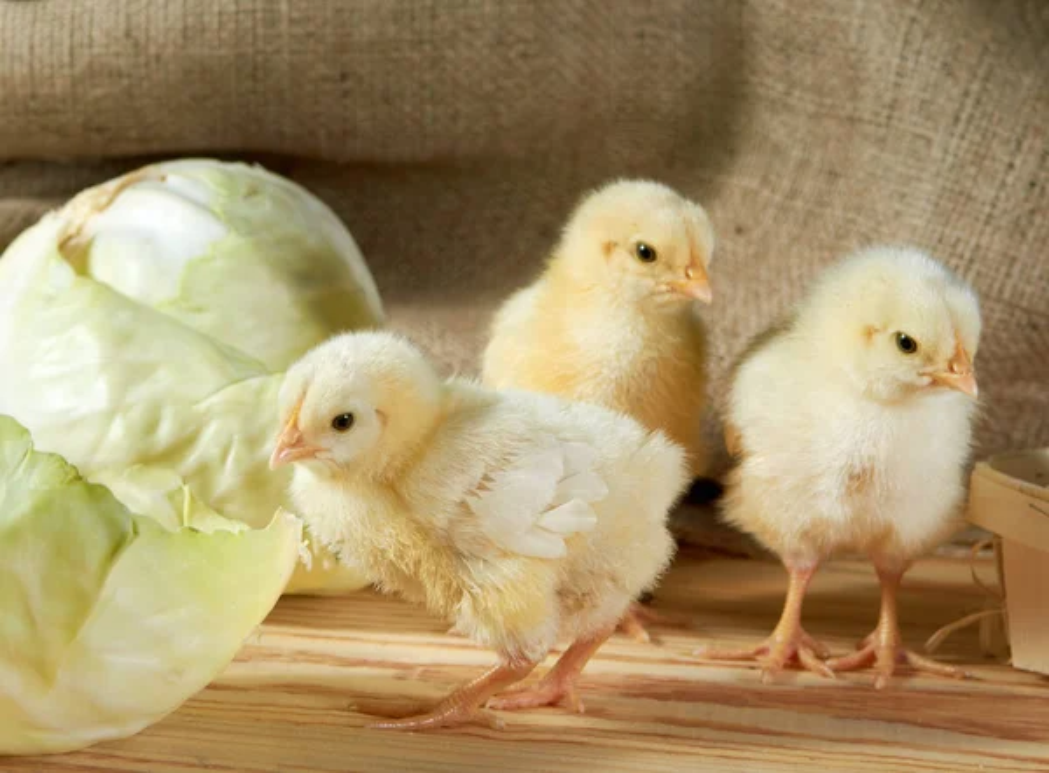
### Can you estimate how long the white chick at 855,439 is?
About 0.105 m, I think.

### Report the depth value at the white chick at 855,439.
Approximately 0.567 m.

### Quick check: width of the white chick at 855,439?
I'd say 0.059 m.

